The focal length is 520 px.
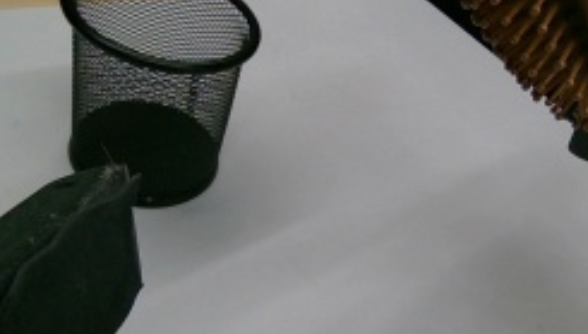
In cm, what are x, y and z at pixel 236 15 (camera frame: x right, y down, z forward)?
(-2.9, -7.9, 28.2)

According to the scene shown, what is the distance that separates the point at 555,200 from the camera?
1.358 feet

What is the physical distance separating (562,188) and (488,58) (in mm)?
194

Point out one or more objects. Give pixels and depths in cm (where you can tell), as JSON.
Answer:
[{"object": "mesh cup", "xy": [157, 78]}, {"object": "brush", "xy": [531, 6], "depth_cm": 15.2}]

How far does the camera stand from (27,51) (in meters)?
0.355

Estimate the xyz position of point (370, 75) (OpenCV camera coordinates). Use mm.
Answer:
(69, -81, 461)

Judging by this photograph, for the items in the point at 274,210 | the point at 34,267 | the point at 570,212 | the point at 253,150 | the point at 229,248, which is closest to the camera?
the point at 34,267

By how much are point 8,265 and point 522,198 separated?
1.315 ft

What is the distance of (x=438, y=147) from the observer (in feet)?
1.361

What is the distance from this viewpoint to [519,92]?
1.742 feet

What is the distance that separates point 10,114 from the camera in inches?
12.38

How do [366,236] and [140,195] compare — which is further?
[366,236]

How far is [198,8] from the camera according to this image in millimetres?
294

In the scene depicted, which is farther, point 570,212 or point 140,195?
point 570,212

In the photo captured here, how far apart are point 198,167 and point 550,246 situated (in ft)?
0.865

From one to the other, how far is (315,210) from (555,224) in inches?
8.03

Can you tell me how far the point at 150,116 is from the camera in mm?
250

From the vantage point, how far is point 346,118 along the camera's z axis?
40.6 cm
